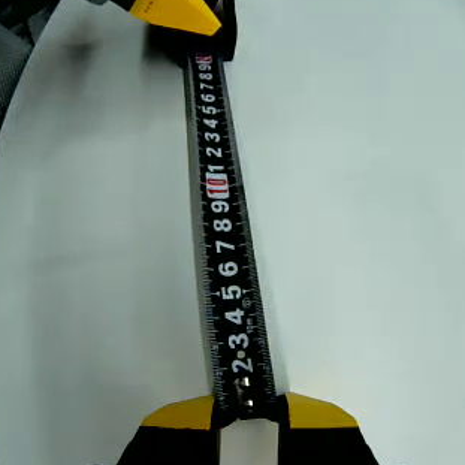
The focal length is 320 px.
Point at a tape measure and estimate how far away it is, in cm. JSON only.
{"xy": [244, 392], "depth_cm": 10.7}
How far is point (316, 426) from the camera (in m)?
0.08
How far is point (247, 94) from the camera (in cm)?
17.8
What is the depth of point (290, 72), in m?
0.18
